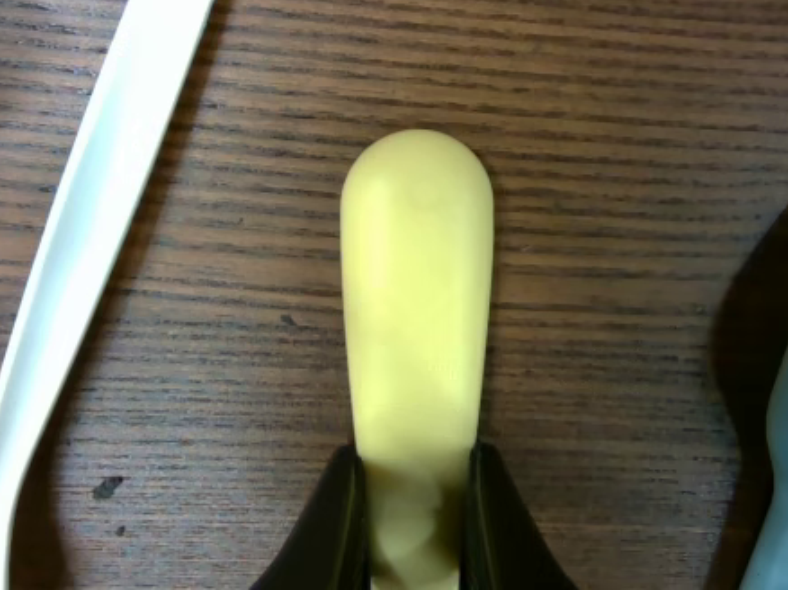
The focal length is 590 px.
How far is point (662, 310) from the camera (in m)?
0.09
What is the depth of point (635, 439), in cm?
9.9
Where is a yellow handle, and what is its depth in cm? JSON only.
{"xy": [416, 223], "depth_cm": 8.2}
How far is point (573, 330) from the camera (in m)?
0.10
